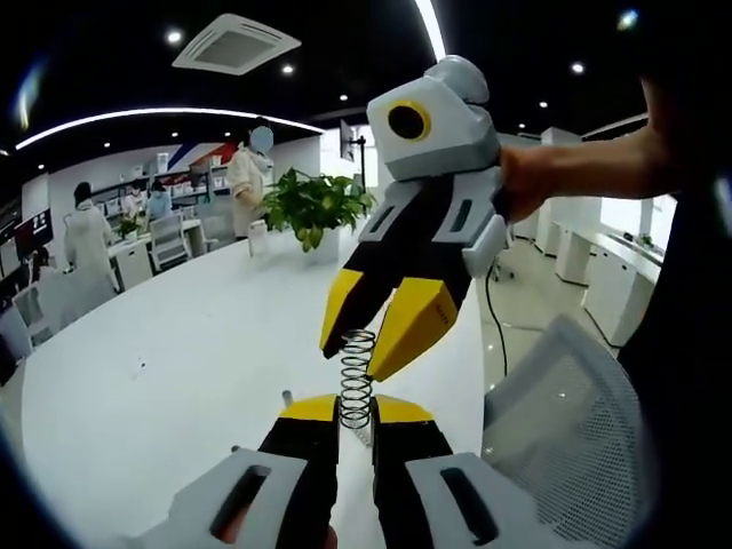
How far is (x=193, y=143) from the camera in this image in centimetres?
402.8

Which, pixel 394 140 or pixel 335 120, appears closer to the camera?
pixel 394 140

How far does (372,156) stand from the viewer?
5271 millimetres

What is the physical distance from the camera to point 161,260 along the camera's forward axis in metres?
2.111

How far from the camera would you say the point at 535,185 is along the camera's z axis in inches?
5.59

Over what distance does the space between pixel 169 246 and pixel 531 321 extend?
12.805 ft

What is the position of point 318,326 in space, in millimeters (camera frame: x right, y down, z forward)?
(-83, 82, 481)

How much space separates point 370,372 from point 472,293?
1.965ft

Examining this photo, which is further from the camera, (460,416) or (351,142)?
(351,142)

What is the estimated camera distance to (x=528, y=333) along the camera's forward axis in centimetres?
163.3

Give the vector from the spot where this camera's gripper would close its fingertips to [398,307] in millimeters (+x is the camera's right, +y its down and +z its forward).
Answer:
(13, -50, -17)

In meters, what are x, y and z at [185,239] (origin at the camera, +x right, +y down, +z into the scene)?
(-2.171, -0.580, 2.424)

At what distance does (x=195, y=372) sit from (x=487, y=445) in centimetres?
48.2

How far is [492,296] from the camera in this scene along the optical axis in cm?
225.2

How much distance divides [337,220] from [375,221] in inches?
25.60

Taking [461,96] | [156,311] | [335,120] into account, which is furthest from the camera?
[335,120]

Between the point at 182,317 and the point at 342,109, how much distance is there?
5688 millimetres

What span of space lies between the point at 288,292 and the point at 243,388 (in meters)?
0.340

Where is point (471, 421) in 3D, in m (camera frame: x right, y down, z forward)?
(0.150, 0.180, 0.259)

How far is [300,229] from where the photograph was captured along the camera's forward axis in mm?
729

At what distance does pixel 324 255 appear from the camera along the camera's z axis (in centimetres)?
82.2

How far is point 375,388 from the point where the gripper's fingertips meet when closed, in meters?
0.234

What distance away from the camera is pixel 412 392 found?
0.319 metres

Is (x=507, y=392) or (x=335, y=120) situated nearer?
(x=507, y=392)

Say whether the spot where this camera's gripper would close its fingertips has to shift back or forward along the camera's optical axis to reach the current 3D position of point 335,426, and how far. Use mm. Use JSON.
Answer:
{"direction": "back", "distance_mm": 37}

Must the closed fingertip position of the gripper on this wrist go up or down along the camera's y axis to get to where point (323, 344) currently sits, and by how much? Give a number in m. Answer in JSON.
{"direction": "up", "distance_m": 0.029}

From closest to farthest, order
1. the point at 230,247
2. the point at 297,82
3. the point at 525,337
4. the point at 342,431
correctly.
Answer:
the point at 342,431 < the point at 230,247 < the point at 525,337 < the point at 297,82
